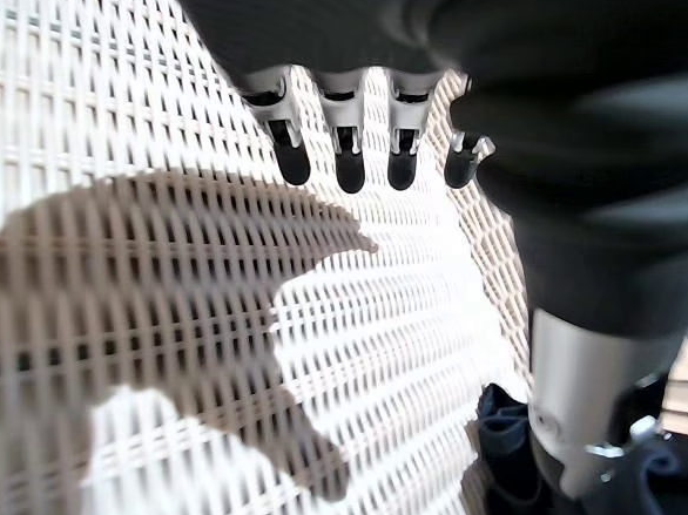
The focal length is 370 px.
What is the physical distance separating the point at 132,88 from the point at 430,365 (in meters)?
0.19

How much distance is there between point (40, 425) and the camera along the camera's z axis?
86 millimetres

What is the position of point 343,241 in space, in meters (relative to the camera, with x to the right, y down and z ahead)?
(0.000, -0.009, 0.202)

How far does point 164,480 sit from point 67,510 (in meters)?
0.02

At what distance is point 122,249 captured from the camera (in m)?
0.12

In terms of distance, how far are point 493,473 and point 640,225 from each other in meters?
0.20

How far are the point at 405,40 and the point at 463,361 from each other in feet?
0.70

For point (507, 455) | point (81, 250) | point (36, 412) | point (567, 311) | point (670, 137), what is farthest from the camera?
point (507, 455)

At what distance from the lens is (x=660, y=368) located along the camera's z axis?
0.06 metres

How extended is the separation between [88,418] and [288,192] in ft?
0.40

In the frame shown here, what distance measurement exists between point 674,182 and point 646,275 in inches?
0.56

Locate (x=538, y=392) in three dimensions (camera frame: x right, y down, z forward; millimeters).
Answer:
(43, 30, 78)

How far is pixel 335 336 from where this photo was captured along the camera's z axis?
17.1 cm

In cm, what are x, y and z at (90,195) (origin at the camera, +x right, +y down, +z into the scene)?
(-7.6, -1.8, 11.6)

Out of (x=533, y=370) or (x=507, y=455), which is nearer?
(x=533, y=370)

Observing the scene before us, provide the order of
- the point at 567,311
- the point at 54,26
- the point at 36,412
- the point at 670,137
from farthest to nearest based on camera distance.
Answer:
the point at 54,26 → the point at 36,412 → the point at 567,311 → the point at 670,137

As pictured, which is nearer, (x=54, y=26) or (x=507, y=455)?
(x=54, y=26)

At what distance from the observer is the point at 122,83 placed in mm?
144

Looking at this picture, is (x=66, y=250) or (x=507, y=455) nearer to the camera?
(x=66, y=250)

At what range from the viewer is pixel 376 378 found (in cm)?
17.9

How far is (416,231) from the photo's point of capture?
255 millimetres

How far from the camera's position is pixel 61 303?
0.323 feet

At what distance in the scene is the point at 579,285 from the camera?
60 mm
